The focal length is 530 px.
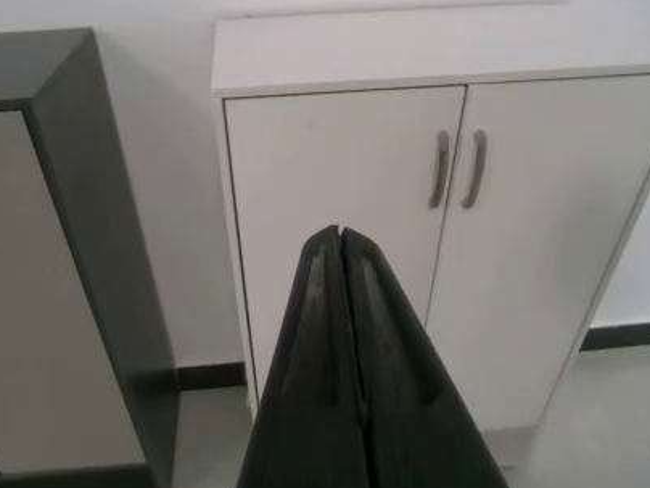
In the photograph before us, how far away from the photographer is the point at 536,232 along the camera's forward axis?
798mm

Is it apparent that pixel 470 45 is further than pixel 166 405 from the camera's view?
No

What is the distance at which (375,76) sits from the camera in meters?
0.628

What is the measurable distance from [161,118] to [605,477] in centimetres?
120.2

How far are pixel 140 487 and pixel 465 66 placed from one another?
1014 millimetres

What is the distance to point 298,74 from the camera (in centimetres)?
63.4

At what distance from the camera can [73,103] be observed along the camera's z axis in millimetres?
714

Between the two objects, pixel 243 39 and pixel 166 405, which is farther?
pixel 166 405

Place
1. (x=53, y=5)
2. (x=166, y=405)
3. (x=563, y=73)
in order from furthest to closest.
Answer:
(x=166, y=405)
(x=53, y=5)
(x=563, y=73)

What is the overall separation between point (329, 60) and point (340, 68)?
0.033 m

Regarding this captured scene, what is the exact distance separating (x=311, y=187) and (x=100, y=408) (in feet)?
1.825

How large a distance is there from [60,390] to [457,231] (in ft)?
2.274

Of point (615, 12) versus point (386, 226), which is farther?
point (615, 12)

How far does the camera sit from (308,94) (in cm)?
62.1

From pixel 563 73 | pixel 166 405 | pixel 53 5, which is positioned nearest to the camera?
pixel 563 73

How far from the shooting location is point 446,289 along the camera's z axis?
83.9 centimetres

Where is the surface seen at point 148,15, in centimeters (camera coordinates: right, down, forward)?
(-28.0, -36.2, 83.5)

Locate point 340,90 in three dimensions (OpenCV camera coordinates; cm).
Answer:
(1.8, -17.9, 62.7)

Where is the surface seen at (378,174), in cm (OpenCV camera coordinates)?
(7.0, -9.0, 69.9)

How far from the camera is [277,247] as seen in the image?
0.744m

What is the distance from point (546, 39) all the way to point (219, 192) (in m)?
0.611

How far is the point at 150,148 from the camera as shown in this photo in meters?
0.964

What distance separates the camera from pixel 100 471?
0.994m
